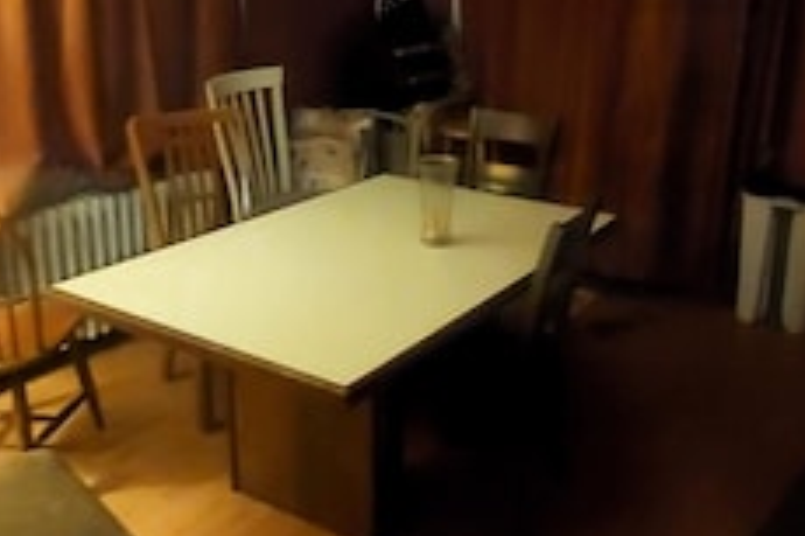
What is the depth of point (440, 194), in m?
2.514
